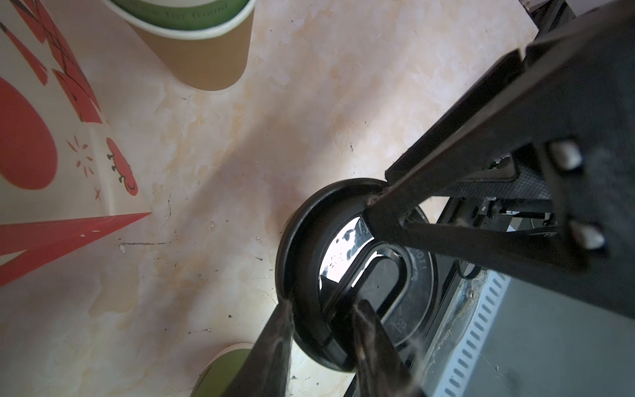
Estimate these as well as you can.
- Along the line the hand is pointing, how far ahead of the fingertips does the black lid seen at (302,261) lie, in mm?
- About 12 millimeters.
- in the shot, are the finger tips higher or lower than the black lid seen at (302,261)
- Lower.
